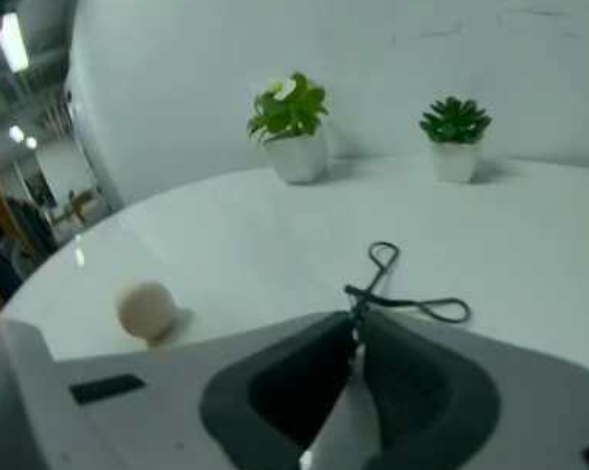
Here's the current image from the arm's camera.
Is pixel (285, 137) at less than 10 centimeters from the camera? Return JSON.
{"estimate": false}
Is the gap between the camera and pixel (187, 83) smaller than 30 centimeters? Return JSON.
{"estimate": false}
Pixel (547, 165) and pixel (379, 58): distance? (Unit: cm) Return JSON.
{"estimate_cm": 26.4}
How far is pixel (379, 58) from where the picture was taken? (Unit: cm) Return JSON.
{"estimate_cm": 24.2}
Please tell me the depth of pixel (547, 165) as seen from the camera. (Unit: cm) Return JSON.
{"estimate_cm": 16.9}
